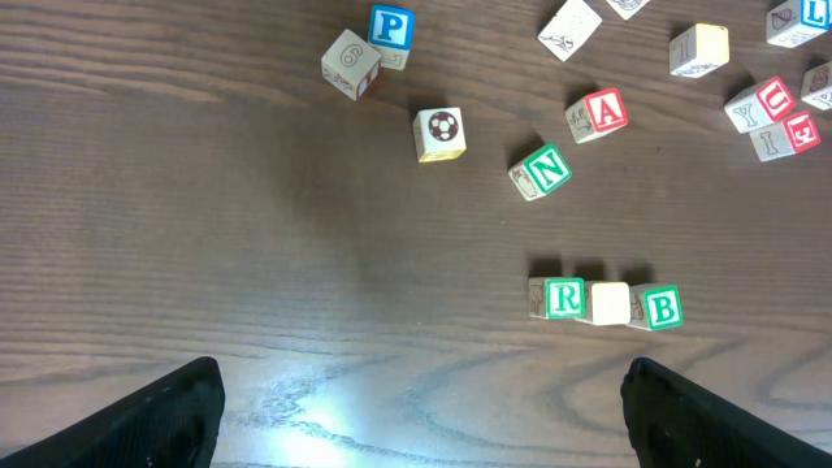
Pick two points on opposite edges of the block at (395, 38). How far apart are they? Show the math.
True size ≈ 3.0 cm
Edge pixels: (370, 35), (412, 40)
Size in pixels = √((412 − 370)² + (40 − 35)²) = 42 px
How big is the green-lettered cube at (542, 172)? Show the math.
True size ≈ 3.9 cm
Edge pixels: (518, 189), (563, 158)
Size in pixels = √((563 − 518)² + (189 − 158)²) = 55 px
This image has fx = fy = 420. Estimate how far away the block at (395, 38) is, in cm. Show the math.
Depth = focal length × true size / size in pixels = 420 × 3.0 / 42 = 30.0 cm
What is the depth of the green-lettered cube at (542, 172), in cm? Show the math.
Depth = focal length × true size / size in pixels = 420 × 3.9 / 55 = 29.8 cm
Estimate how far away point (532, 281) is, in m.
0.321
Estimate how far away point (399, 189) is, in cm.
31.8
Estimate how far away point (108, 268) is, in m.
0.281
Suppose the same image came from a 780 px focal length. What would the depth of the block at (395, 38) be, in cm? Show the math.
Depth = focal length × true size / size in pixels = 780 × 3.0 / 42 = 55.7 cm
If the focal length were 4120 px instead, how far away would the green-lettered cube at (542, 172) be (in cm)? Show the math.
Depth = focal length × true size / size in pixels = 4120 × 3.9 / 55 = 292.1 cm
